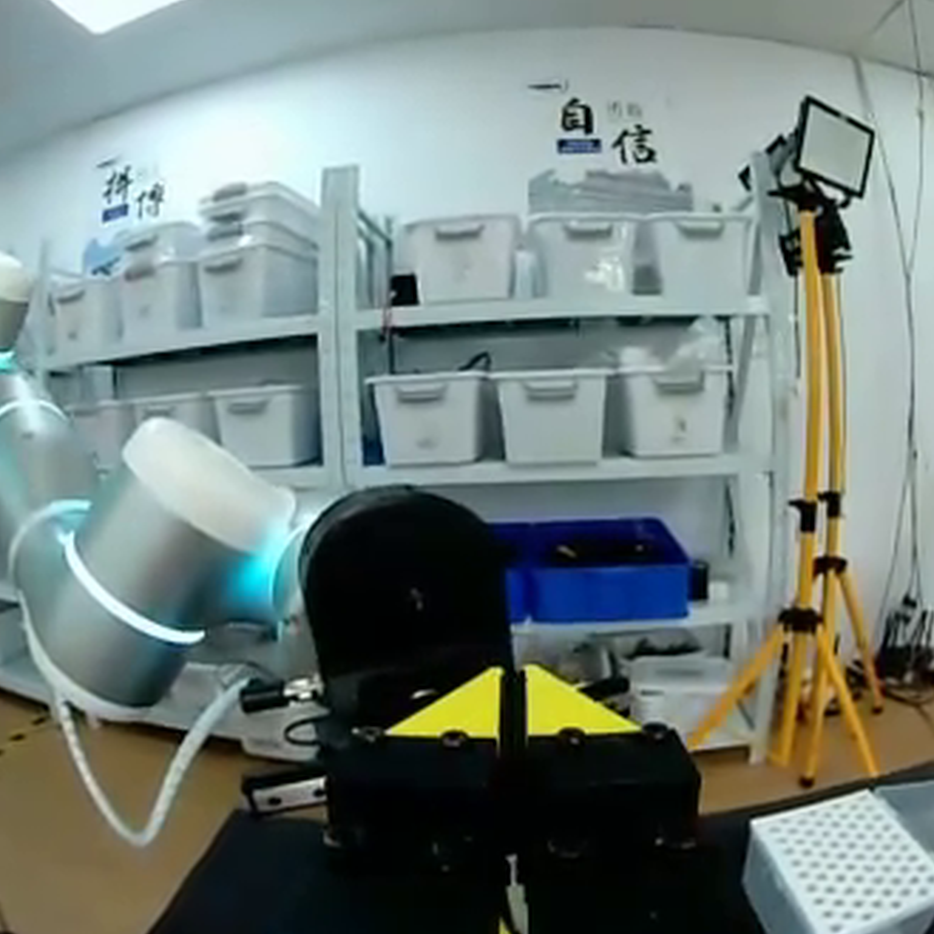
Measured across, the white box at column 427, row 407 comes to 0.9 ft.
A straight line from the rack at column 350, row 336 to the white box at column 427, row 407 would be 1.0 ft long.
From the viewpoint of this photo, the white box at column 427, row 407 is 4.9 ft away.
